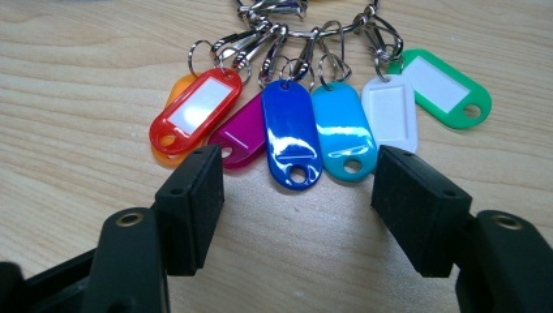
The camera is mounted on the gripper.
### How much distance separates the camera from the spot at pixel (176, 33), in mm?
152 mm

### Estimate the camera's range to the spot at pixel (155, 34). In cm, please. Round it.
15 cm

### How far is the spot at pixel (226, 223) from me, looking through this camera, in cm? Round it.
10 cm

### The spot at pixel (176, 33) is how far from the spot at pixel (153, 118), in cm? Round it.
6 cm

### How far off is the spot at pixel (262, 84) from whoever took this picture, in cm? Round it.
13 cm

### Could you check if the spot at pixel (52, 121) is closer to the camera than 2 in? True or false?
false

